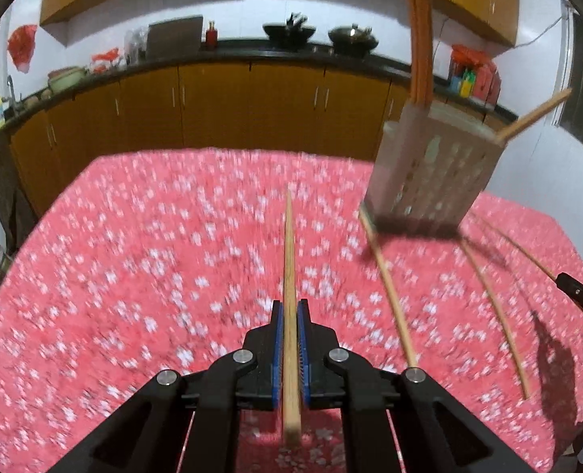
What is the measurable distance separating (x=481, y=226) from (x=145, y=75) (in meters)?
1.49

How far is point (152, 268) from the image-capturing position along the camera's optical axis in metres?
0.19

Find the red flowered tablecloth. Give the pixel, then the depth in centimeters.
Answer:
(131,266), 18.9 centimeters

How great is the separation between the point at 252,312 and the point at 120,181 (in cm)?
27.5

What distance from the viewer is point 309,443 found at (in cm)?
11.1

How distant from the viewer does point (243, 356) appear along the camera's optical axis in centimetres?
7.1

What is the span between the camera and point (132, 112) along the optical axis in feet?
3.47

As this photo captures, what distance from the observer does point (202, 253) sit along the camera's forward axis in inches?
8.31

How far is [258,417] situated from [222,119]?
134.7 centimetres

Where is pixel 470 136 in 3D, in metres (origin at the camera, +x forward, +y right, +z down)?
(0.170, 0.164, -0.094)

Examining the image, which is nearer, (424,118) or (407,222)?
(424,118)

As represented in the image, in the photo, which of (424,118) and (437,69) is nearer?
(424,118)

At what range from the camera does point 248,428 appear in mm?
115

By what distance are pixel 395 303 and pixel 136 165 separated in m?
0.39

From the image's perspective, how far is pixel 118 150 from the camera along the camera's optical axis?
3.922 feet

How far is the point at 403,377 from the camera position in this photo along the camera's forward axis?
0.06 meters

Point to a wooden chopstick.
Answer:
[290,266]

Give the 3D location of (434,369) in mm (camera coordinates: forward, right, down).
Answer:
(150, 113, 103)

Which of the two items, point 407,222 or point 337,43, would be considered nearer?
point 407,222

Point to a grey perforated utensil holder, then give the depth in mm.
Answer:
(432, 170), 203 mm
